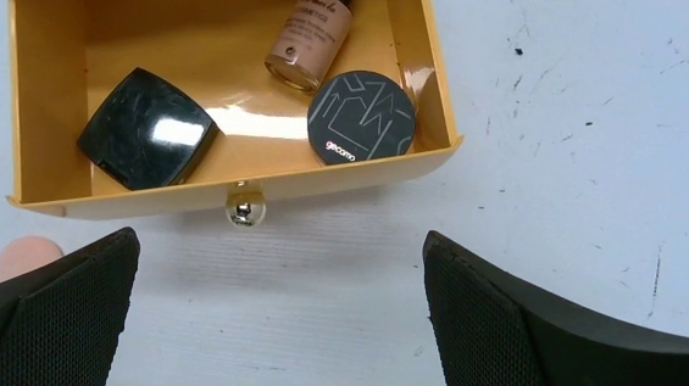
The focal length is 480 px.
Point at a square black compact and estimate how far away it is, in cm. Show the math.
Location: (148, 127)
Endpoints: (104, 100), (192, 170)
Apparent span = sqrt((192 - 104)^2 + (170 - 100)^2) = 112 px
Actual span ≈ 7.1 cm
Depth = focal length * actual span / apparent span = 480 * 7.1 / 112 = 30.4 cm
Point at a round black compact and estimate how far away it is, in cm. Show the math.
Location: (361, 117)
Endpoints: (307, 122), (414, 109)
Apparent span = sqrt((414 - 307)^2 + (122 - 109)^2) = 108 px
Actual span ≈ 6.1 cm
Depth = focal length * actual span / apparent span = 480 * 6.1 / 108 = 27.1 cm
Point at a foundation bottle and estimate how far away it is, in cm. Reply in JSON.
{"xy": [316, 20], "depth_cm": 28.4}
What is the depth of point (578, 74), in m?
0.395
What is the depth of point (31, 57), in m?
0.256
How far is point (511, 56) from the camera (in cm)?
40.1
